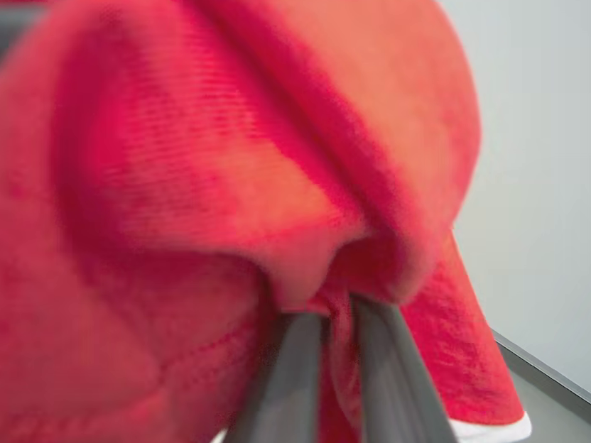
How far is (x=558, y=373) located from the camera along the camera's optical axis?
57.7 cm

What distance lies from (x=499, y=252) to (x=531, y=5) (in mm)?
378

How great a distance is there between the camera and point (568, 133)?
0.450 meters

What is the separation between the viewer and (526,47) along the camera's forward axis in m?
0.447

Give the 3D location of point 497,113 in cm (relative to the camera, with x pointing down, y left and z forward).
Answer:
(-16.6, -30.9, 50.3)

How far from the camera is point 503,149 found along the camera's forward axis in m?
0.516

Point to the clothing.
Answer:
[170, 170]

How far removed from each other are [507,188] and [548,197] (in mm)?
59

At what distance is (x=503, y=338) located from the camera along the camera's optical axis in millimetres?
619

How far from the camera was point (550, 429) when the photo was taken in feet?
1.899

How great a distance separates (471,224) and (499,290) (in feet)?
0.433

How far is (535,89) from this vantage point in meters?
0.458

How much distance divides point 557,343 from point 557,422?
0.161 metres

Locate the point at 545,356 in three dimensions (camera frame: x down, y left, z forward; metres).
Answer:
(0.242, -0.443, 0.584)

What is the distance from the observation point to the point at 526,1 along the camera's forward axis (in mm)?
426
